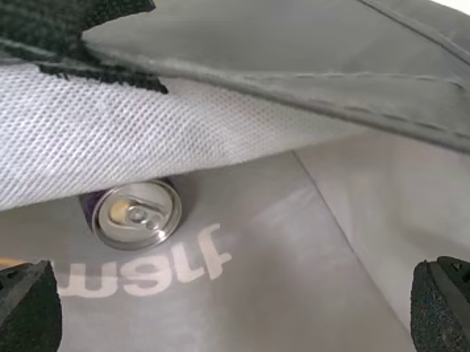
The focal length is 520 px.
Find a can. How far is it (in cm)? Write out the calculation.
Position in the image: (133, 216)
Edges: (90, 228), (180, 205)
Size in the image = sqrt((180 - 90)^2 + (228 - 205)^2) = 93 px
True size: about 5.6 cm
Depth = focal length * true size / size in the image = 520 * 5.6 / 93 = 31.3 cm
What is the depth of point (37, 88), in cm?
11.4
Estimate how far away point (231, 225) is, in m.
0.319
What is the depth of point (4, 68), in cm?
11.0
